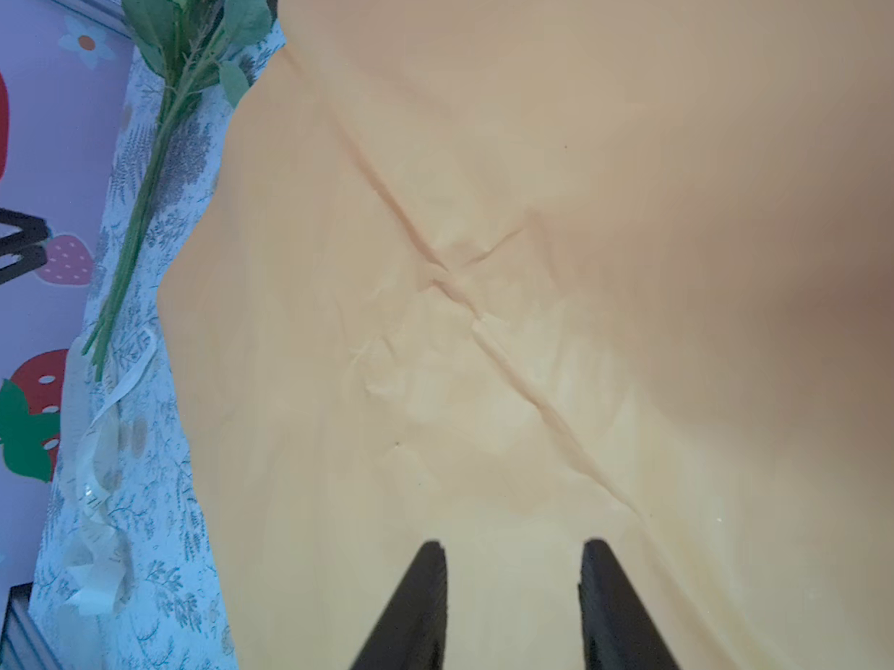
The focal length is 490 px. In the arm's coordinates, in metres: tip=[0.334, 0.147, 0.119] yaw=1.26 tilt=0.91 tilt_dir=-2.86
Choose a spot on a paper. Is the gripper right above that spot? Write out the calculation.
Paper: pixel (702, 240)
Spot straight below the gripper: (673, 503)
Offset right in the image ≈ 0.019 m
Offset up in the image ≈ 0.090 m
Image right, in the arm's axes = (cos(yaw), sin(yaw)) = (cos(1.26), sin(1.26)) = (0.306, 0.952)
Image up, in the arm's axes = (-sin(yaw), cos(yaw)) = (-0.952, 0.306)
Move = offset right · image right + offset up · image up = 0.019 · (0.306, 0.952) + 0.090 · (-0.952, 0.306) = (-0.080, 0.046) m
Target = tip + move = (0.334, 0.147) + (-0.080, 0.046) = (0.254, 0.193) m
Length of the move = √((-0.080)² + 0.046²) = 0.092 m
Lined up (within 0.02 m)? 0.092 ≥ 0.02, so no
